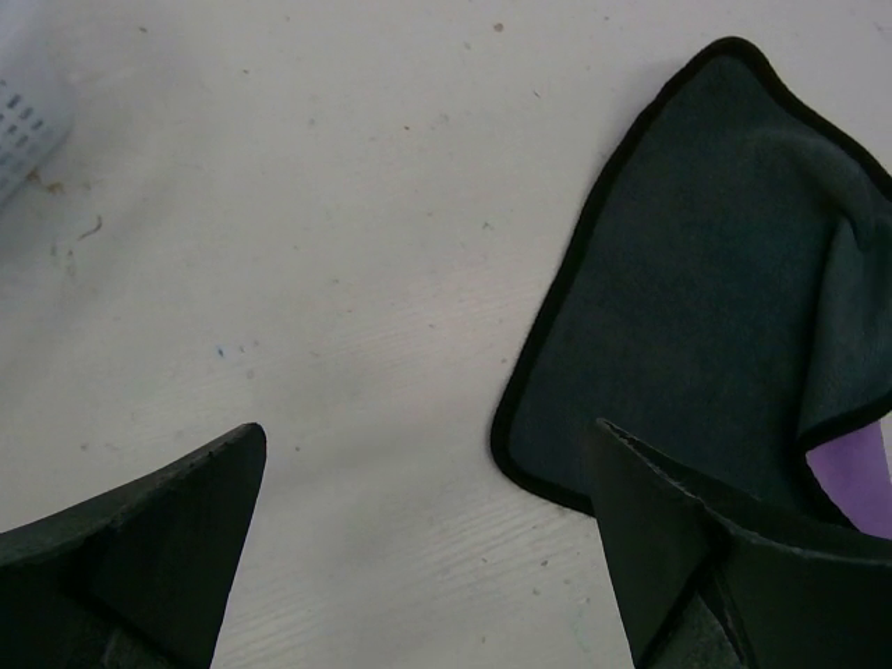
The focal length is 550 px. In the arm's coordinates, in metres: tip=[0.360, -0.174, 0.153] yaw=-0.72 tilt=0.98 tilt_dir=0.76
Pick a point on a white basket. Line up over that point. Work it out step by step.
White basket: at (35, 96)
Where the gripper would land: (398, 420)
Offset right in the image ≈ -0.161 m
Offset up in the image ≈ 0.137 m
Image right, in the arm's axes = (cos(yaw), sin(yaw)) = (cos(-0.72), sin(-0.72)) = (0.752, -0.659)
Image up, in the arm's axes = (-sin(yaw), cos(yaw)) = (0.659, 0.752)
Move = offset right × image right + offset up × image up = -0.161 × (0.752, -0.659) + 0.137 × (0.659, 0.752) = (-0.031, 0.209) m
New position = tip + move = (0.360, -0.174) + (-0.031, 0.209) = (0.329, 0.035) m
Length of the move = √((-0.031)² + 0.209²) = 0.211 m
Lined up before moving (within 0.02 m)? 0.211 ≥ 0.02, so no
